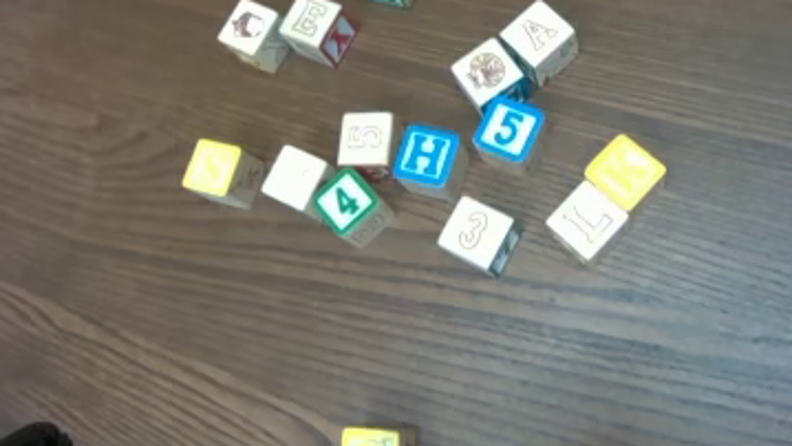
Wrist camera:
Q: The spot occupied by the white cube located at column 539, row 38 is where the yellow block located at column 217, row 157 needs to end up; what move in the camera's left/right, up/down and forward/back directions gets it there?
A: 18 cm right, 6 cm up, 3 cm back
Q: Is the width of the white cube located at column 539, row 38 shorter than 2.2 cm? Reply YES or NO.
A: NO
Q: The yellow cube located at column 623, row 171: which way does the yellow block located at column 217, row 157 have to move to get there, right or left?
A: right
